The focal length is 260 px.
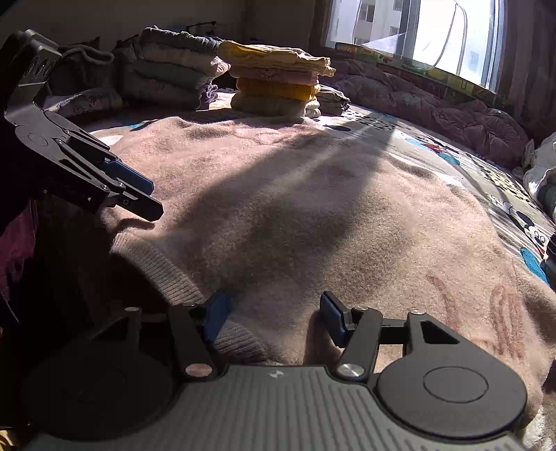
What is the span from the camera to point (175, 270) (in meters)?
0.140

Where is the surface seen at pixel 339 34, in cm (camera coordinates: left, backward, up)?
(-50.3, -152.2, 156.3)

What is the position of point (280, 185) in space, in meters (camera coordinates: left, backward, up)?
(-0.006, -0.262, 0.052)

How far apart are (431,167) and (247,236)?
0.470m

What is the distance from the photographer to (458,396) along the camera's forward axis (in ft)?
0.132

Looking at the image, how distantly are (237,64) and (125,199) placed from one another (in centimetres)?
52.6

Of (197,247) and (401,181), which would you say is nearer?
(197,247)

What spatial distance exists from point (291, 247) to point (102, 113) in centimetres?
60.0

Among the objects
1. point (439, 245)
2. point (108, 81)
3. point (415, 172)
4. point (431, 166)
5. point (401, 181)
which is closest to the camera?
point (439, 245)

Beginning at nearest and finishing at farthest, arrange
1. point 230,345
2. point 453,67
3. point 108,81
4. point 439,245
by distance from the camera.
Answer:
point 230,345
point 439,245
point 108,81
point 453,67

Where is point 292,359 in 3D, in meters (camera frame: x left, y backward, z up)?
(-0.010, -0.131, -0.068)

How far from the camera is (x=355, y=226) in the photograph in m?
0.220

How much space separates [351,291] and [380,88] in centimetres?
159.3

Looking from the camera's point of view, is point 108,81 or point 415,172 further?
point 108,81

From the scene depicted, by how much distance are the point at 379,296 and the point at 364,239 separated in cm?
5.6

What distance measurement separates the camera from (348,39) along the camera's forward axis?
4.903 ft

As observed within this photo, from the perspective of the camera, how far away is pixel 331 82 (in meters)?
1.442

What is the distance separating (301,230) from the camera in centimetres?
20.9

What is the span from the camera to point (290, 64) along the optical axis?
52.1 cm

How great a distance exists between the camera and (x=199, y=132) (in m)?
0.364

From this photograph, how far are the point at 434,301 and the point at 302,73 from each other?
57.0cm

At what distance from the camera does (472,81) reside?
1.134m
